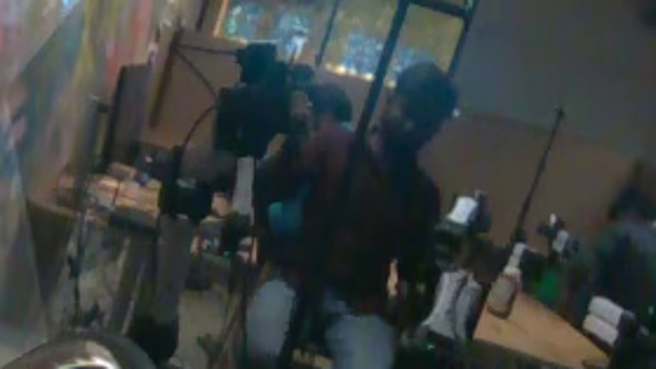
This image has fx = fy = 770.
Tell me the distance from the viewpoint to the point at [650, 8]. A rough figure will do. About 260 centimetres
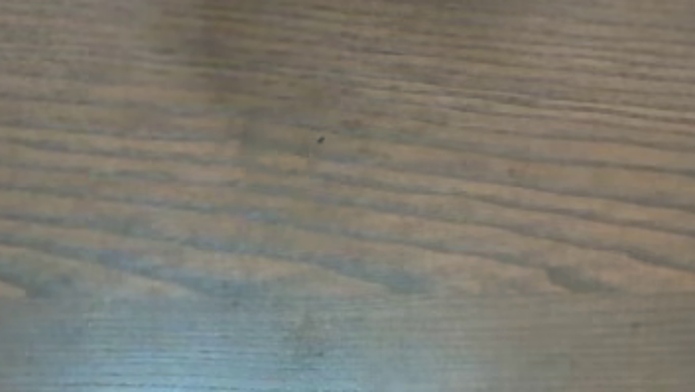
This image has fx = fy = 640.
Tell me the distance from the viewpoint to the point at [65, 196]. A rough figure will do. About 28 centimetres
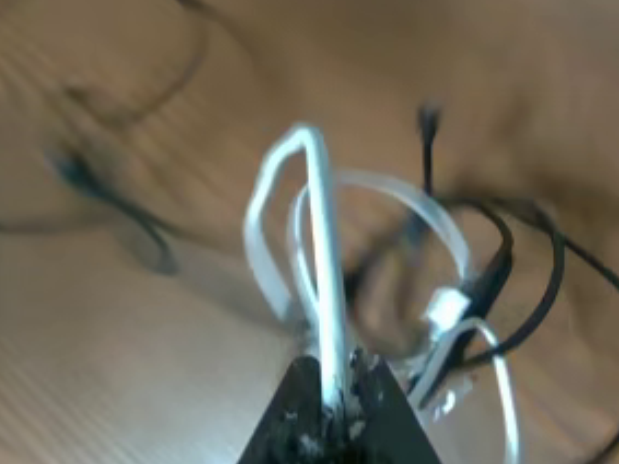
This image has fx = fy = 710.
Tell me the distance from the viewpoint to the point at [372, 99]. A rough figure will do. About 43 centimetres
